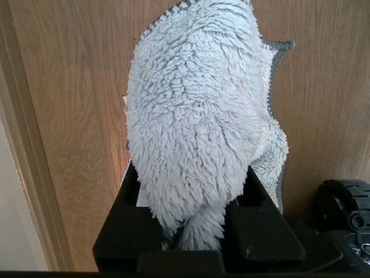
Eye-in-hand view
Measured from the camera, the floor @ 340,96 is 49.0 cm away.
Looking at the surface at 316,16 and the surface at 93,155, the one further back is the surface at 93,155.
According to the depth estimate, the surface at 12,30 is 39.1 cm from the camera.
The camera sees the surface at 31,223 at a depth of 46.5 cm.
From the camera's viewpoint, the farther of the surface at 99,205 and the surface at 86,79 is the surface at 99,205.
